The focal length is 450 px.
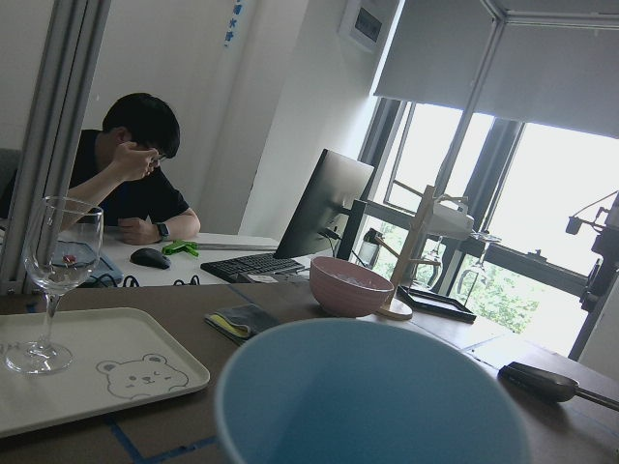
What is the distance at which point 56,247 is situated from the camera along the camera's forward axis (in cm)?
49.1

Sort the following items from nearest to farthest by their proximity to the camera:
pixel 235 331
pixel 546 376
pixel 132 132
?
pixel 235 331, pixel 546 376, pixel 132 132

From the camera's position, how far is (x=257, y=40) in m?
2.506

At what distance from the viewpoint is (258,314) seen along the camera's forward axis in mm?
850

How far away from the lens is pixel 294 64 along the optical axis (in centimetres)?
238.6

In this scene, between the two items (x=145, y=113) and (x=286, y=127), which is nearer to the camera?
(x=145, y=113)

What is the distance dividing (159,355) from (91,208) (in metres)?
0.230

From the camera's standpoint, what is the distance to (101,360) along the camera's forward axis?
1.880 ft

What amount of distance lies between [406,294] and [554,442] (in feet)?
2.050

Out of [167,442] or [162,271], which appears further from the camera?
[162,271]

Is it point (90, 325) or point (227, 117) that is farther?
point (227, 117)

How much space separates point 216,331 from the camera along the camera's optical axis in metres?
0.751

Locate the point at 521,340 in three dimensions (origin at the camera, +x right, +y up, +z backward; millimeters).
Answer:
(601, -302, -1276)

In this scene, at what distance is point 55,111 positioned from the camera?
1.990 ft

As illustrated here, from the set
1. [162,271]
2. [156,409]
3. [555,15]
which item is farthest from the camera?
[555,15]

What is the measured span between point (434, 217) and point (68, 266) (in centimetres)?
86.5

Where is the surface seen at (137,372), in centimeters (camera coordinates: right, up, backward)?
(-21.9, -17.6, -57.1)

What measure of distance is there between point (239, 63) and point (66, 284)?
2.318 m

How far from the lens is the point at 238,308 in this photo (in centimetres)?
84.2

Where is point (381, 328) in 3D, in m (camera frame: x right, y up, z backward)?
(0.027, -0.035, -0.168)

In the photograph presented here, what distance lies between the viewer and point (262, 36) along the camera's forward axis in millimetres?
2484

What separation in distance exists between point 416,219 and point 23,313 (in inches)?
32.04

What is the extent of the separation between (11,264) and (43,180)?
13.1 cm
